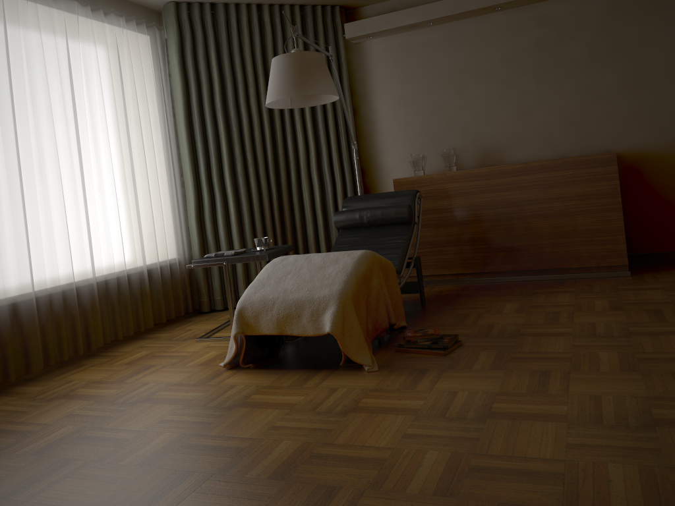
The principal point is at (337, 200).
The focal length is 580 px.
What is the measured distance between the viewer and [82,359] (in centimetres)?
360

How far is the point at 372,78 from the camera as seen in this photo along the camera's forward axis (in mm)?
5270

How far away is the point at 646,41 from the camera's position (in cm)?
441

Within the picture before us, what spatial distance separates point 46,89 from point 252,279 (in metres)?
2.08

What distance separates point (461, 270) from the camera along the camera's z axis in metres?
4.62

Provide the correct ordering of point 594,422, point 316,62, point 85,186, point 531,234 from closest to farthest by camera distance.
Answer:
point 594,422
point 316,62
point 85,186
point 531,234

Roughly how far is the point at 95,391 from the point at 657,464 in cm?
247

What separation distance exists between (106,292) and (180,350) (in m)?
0.71

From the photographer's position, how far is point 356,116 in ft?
17.5

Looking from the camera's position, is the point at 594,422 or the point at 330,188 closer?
the point at 594,422

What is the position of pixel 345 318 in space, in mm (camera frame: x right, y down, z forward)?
(39, 559, 2758)

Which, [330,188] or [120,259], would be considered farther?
[330,188]

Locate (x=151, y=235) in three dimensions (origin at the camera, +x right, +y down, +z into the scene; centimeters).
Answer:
(-135, 26, 425)

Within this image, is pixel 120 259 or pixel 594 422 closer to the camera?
pixel 594 422

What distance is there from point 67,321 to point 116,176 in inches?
40.7

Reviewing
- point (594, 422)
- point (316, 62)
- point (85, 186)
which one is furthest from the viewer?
point (85, 186)

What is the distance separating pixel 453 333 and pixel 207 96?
2.70 meters

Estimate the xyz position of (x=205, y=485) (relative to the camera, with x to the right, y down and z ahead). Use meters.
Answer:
(-0.41, 0.88, 1.79)

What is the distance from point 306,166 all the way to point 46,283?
228 centimetres

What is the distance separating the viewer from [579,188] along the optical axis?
4.25 meters

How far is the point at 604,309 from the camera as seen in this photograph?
3315 mm

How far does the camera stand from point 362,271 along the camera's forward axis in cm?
299

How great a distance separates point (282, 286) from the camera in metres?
2.98
